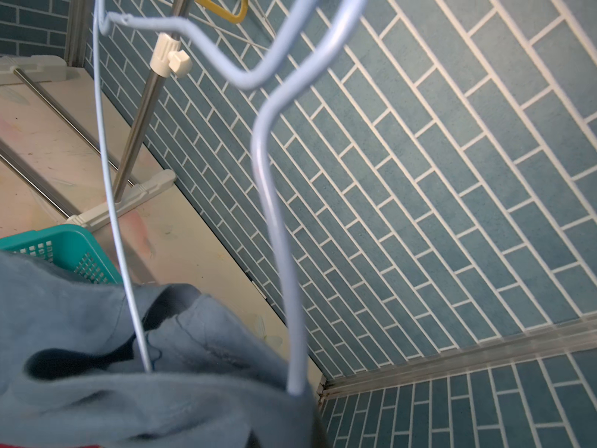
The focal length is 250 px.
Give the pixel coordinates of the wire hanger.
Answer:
[268,193]

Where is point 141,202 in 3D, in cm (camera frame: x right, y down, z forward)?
(-41.1, -5.1, 63.1)

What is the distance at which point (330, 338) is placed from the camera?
2.367 feet

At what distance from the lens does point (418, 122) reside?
459mm

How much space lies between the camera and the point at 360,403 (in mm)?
656

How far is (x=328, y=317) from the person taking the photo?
27.44 inches

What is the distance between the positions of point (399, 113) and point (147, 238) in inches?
23.84

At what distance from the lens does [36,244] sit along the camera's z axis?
36.3 centimetres

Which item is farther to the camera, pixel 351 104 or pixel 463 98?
pixel 351 104

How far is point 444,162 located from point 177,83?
0.63m

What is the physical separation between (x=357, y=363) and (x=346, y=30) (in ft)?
2.56

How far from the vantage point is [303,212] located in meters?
0.62

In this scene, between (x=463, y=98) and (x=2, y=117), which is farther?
(x=2, y=117)

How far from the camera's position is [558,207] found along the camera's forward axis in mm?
427

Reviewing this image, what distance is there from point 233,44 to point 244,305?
0.59m

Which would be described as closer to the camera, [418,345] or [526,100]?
[526,100]

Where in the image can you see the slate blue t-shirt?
(35, 310)

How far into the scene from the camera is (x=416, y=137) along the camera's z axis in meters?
0.47

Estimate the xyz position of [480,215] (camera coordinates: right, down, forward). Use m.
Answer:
(0.321, -0.014, 0.473)
